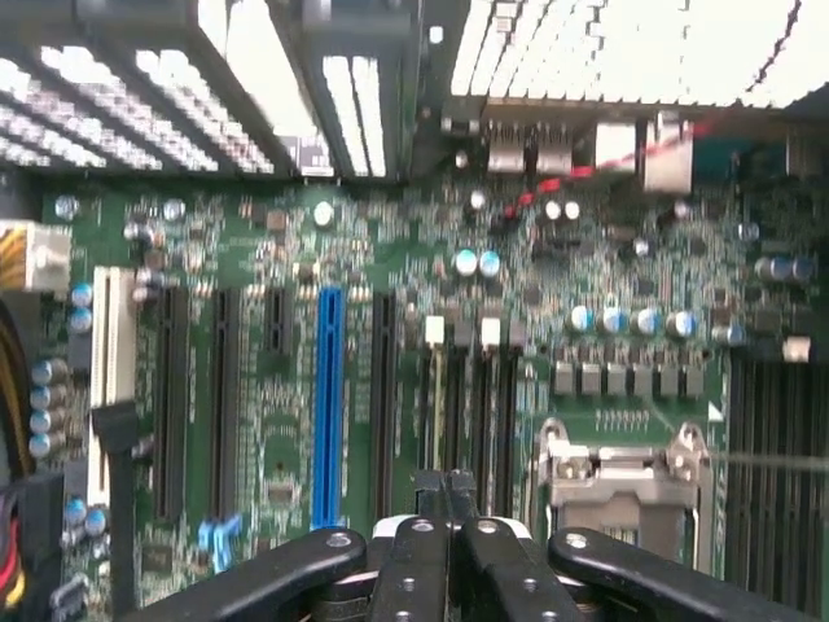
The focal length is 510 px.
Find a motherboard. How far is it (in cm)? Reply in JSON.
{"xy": [308, 344], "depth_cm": 20.1}
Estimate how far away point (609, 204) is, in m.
0.20
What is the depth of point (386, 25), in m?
0.09
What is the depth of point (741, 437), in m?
0.20
